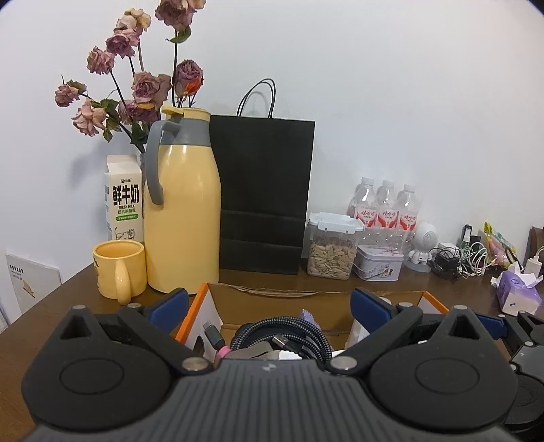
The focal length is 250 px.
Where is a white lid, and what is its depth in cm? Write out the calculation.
Location: (325, 221)
Endpoints: (309, 219), (364, 226)
Apparent span = sqrt((364 - 309)^2 + (226 - 219)^2) = 55 px
Physical span: about 11.7 cm
Distance from the camera = focal length * physical span / apparent span = 250 * 11.7 / 55 = 53.2 cm
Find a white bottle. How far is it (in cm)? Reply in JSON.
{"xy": [388, 214], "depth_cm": 58.7}
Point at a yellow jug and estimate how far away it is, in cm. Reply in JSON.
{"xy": [182, 192], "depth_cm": 36.5}
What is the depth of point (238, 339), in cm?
20.0
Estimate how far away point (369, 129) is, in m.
0.580
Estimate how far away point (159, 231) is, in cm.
37.4
